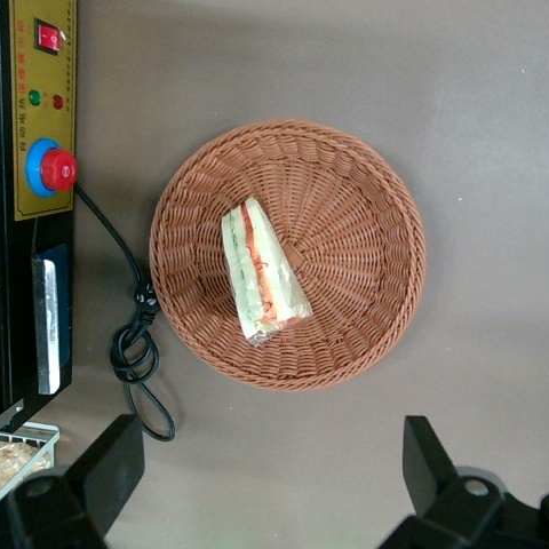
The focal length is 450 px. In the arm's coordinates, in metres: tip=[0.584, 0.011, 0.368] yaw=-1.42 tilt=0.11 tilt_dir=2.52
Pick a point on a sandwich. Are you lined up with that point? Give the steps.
Sandwich: at (260, 275)
Going straight down, the gripper lands at: (319, 253)
Gap right in the picture: about -0.054 m
Gap up in the picture: about -0.007 m
Picture right, in the arm's axes = (cos(yaw), sin(yaw)) = (cos(-1.42), sin(-1.42)) = (0.150, -0.989)
Picture up, in the arm's axes = (-sin(yaw), cos(yaw)) = (0.989, 0.150)
Move = gap right * picture right + gap up * picture up = -0.054 * (0.150, -0.989) + (-0.007) * (0.989, 0.150) = (-0.015, 0.052) m
New position = tip + move = (0.584, 0.011) + (-0.015, 0.052) = (0.569, 0.063) m
Length of the move = sqrt((-0.015)^2 + 0.052^2) = 0.054 m
Lined up (within 0.02 m)? 0.054 >= 0.02, so no
